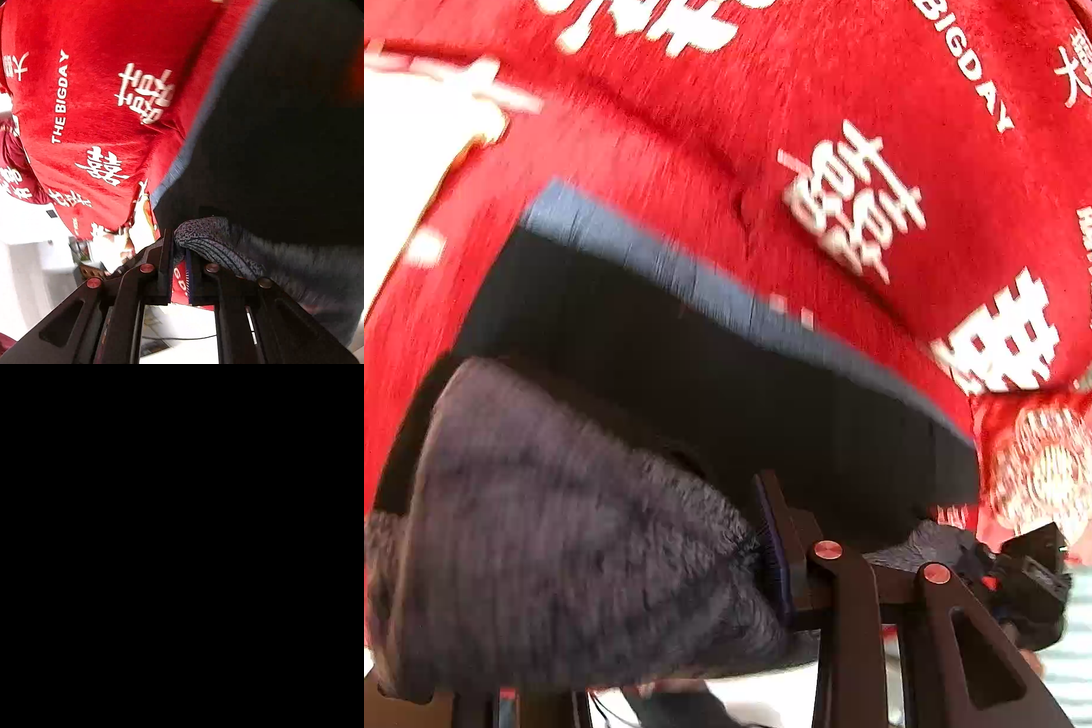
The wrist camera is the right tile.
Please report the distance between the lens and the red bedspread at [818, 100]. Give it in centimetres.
Estimated at 25.9 cm.
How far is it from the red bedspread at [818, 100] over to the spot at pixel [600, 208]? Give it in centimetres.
I get 21.5 cm.
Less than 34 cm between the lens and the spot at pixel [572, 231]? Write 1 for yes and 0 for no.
1
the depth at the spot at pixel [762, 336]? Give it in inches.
Approximately 13.0 in.
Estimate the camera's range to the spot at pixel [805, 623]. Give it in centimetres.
6.1 cm from the camera.
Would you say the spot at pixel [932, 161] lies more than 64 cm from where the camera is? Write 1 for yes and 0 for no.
0
